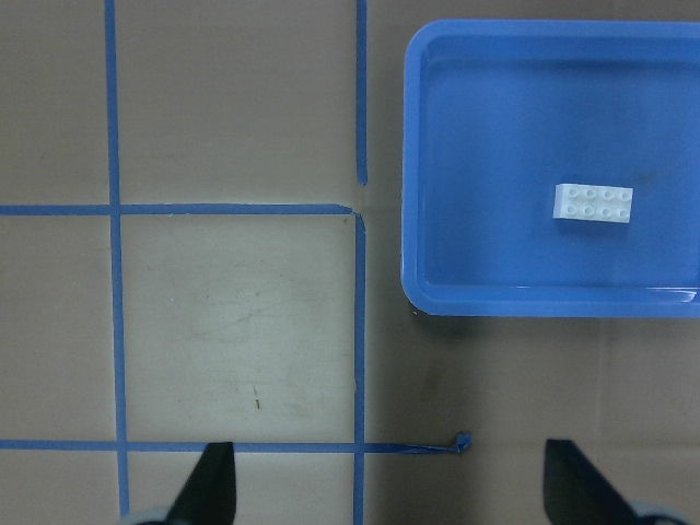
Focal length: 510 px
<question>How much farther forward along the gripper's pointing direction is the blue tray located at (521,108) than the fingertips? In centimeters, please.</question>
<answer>34.2 centimeters</answer>
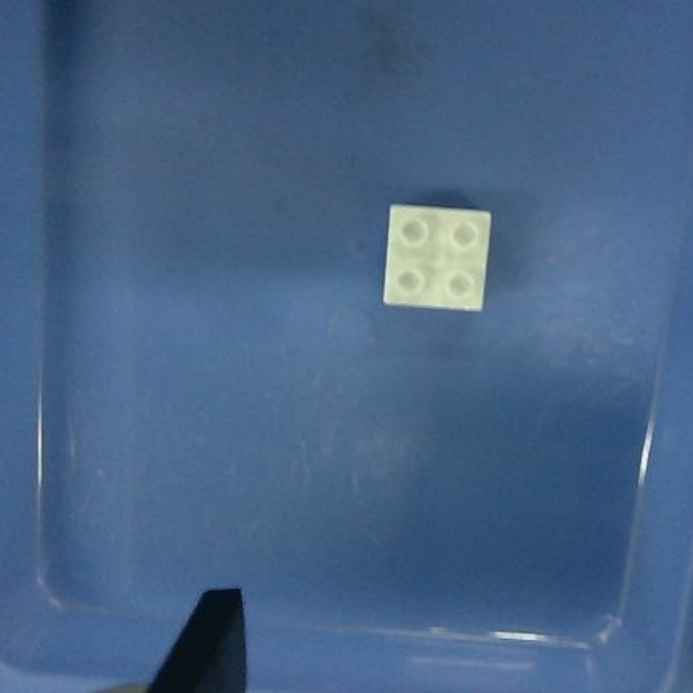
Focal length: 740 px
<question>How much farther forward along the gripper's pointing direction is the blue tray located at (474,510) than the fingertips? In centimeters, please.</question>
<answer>12.4 centimeters</answer>
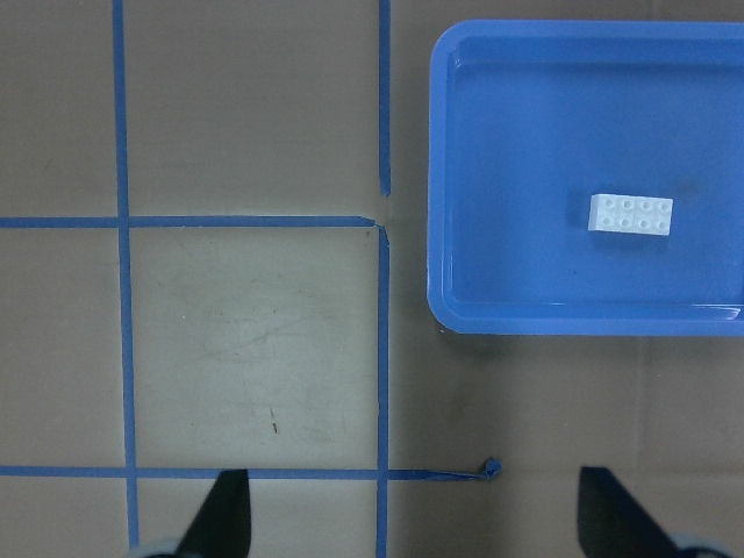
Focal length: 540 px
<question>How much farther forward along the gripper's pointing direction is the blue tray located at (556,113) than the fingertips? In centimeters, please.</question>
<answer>34.3 centimeters</answer>
